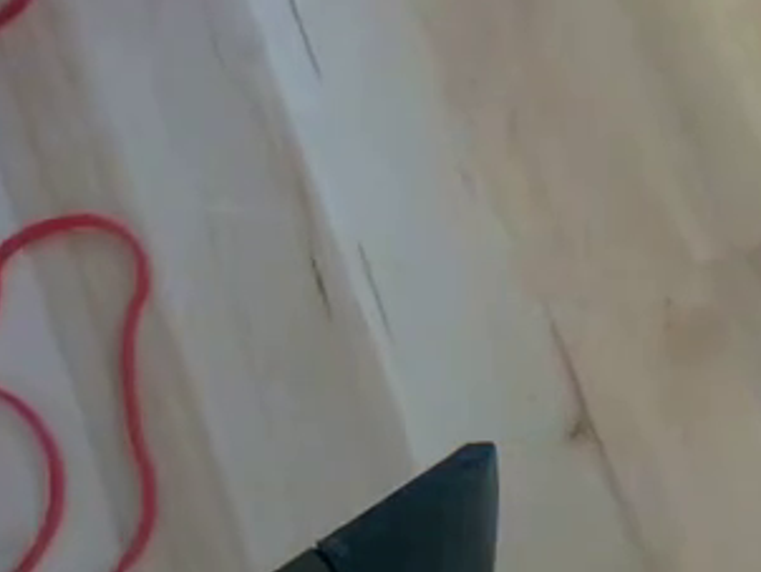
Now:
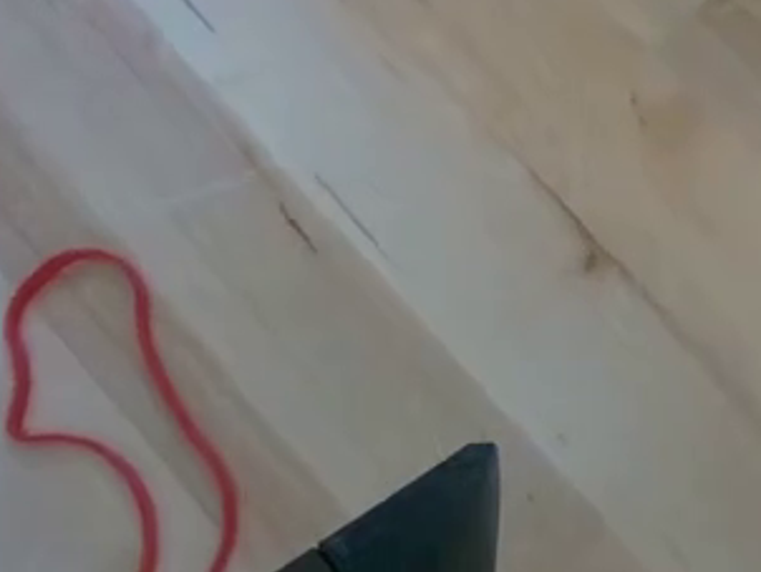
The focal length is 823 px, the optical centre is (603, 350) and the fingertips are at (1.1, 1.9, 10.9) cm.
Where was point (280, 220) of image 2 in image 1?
[307, 266]
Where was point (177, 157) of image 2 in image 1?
[233, 169]
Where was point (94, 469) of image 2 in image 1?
[16, 436]
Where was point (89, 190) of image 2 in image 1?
[133, 163]
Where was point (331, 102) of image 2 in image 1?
[398, 181]
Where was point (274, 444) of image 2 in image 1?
[212, 480]
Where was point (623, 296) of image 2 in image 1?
[593, 471]
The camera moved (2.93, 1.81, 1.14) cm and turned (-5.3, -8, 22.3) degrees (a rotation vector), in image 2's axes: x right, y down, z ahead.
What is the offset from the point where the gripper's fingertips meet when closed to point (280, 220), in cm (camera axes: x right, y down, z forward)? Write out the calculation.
Same point in image 1: (307, 266)
Lens distortion: small
With the camera's turn undone = (307, 266) rotated by (5.3, 8, -22.3) degrees = (404, 289)
Parallax in x = 404 − 280 = 124 px
Pixels from centre = 404 − 603 = -199 px
Depth = (focal length × move right − pixels from centre × move ahead) / parallax = (823 × 2.93 − (-199) × 1.14) / 124 = (2411.39 − (-226.86)) / 124 = 2638.25 / 124 = 21.3 cm
Right of the camera = (x − centre x) × depth / focal length = (280 − 603) × 21.3 / 823 = -8.4 cm
Down from the camera = (y − centre y) × depth / focal length = (220 − 350) × 21.3 / 823 = -3.4 cm
Offset = (right, down, depth) − fingertips = (-8.4, -3.4, 21.3) − (1.1, 1.9, 10.9) = (-9.5, -5.3, 10.4) cm
Between the fingers? no
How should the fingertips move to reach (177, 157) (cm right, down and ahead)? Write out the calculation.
Same point in image 1: (233, 169)
Lens distortion: small
With the camera's turn undone = (233, 169) rotated by (5.3, 8, -22.3) degrees = (304, 230)
Parallax in x = 304 − 177 = 127 px
Pixels from centre = 304 − 603 = -299 px
Depth = (focal length × move right − pixels from centre × move ahead) / parallax = (823 × 2.93 − (-299) × 1.14) / 127 = (2411.39 − (-340.86)) / 127 = 2752.25 / 127 = 21.7 cm
Right of the camera = (x − centre x) × depth / focal length = (177 − 603) × 21.7 / 823 = -11.2 cm
Down from the camera = (y − centre y) × depth / focal length = (157 − 350) × 21.7 / 823 = -5.1 cm
Offset = (right, down, depth) − fingertips = (-11.2, -5.1, 21.7) − (1.1, 1.9, 10.9) = (-12.3, -7.0, 10.8) cm
Between the fingers? no
